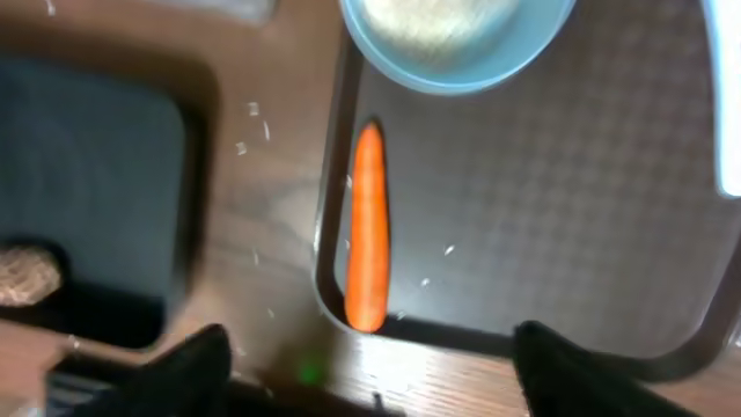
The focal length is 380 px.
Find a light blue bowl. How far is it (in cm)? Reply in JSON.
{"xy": [526, 35], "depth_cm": 20.6}
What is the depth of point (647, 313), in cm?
26.8
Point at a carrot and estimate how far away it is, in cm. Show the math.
Position in the image: (366, 295)
Edge pixels: (364, 331), (377, 128)
Apparent size = √((377 - 364)² + (331 - 128)²) = 203 px
True size ≈ 14.3 cm
Depth = focal length · true size / apparent size = 380 · 14.3 / 203 = 26.8 cm
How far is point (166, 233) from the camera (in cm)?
27.8
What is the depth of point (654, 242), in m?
0.255
